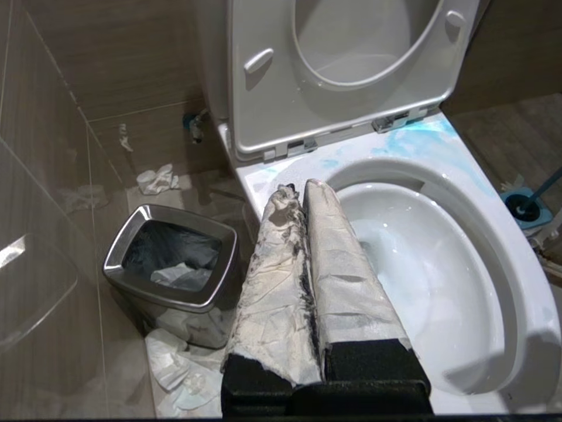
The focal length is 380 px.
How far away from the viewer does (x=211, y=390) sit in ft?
2.88

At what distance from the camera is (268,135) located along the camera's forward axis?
0.59m

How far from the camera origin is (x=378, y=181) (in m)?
0.68

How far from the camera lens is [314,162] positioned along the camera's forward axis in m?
0.63

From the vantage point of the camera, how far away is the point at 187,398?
87.6 cm
